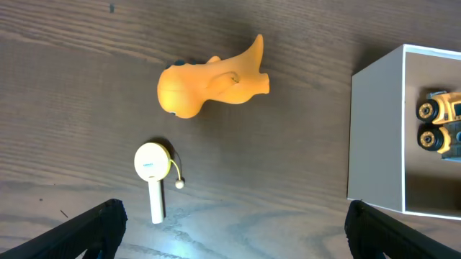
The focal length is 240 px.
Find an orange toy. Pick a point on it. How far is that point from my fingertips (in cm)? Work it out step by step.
Where the fingertips would meet: pixel (230, 212), depth ≈ 9.5 cm
Orange toy: pixel (226, 81), depth ≈ 26.3 cm
Forward = object depth - fingertip depth = 26.3 - 9.5 = 16.8 cm
Right of the fingertips ≈ -0.6 cm
Down from the fingertips ≈ -8.8 cm
Total distance = √(forward² + right² + down²) = √(16.8² + (-0.6)² + (-8.8)²) = 19.0 cm
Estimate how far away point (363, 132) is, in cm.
31.2
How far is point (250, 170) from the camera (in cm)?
32.6
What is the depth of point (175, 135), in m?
0.324
